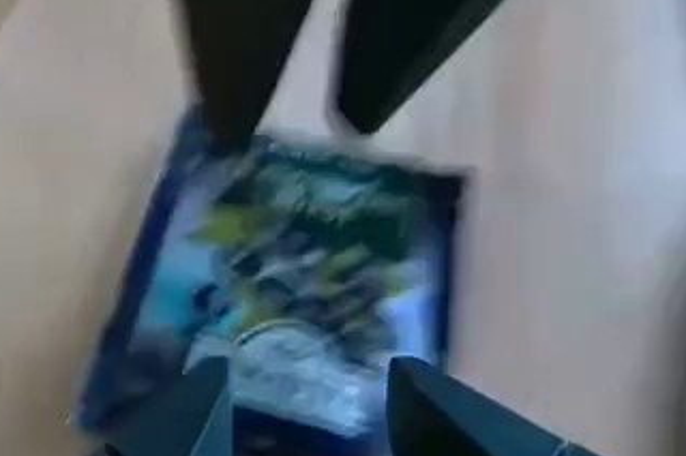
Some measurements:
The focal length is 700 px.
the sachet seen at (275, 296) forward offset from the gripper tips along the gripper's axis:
3.2 cm.
